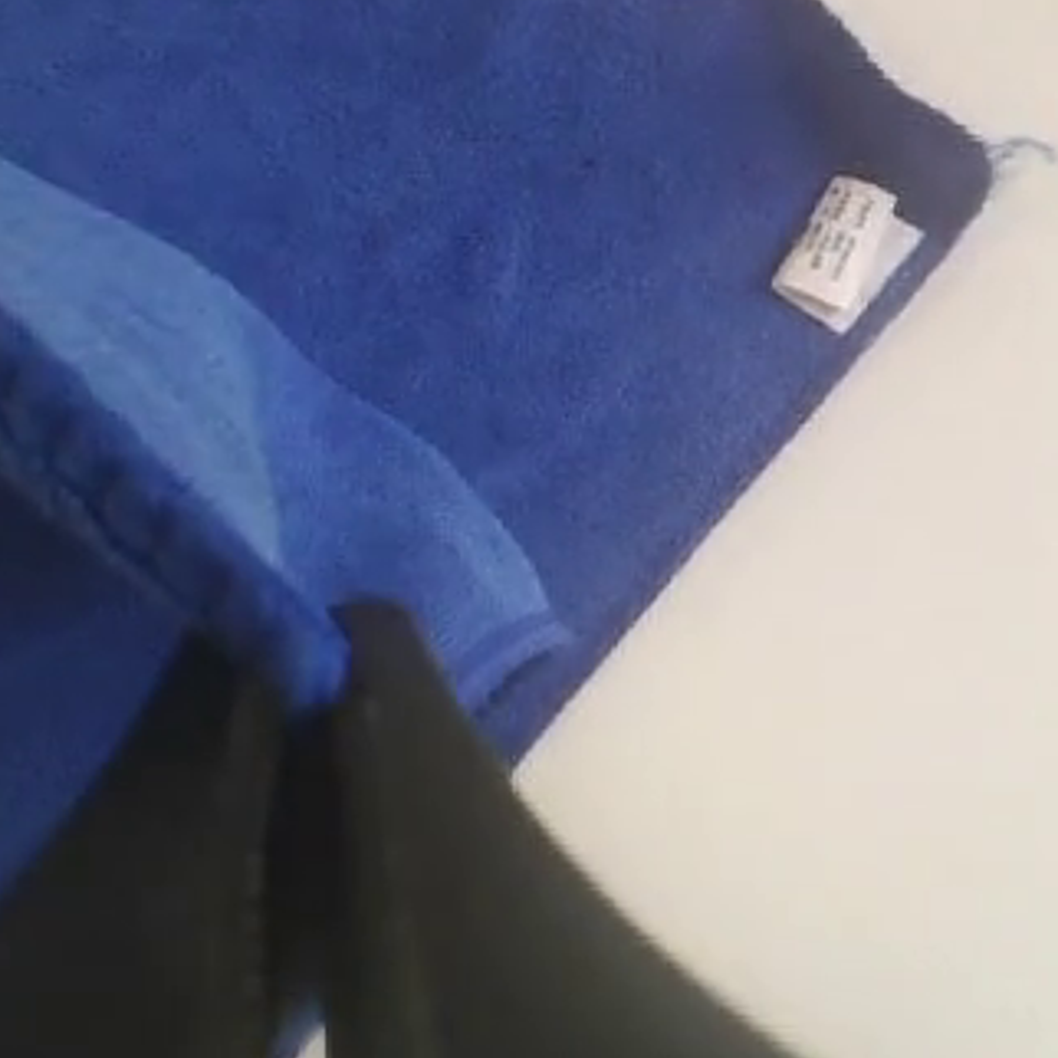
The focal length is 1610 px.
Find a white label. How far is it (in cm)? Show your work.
Location: (859, 244)
Opposite edges: (806, 309), (888, 194)
Span in pixels = √((888 − 806)² + (309 − 194)²) = 141 px
True span ≈ 2.9 cm
Distance from the camera = focal length × true span ÷ span in pixels = 1610 × 2.9 ÷ 141 = 33.1 cm
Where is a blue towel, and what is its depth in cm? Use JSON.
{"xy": [77, 162], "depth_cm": 34.0}
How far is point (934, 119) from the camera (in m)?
0.329
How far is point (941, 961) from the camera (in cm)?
30.6
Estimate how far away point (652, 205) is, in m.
0.326
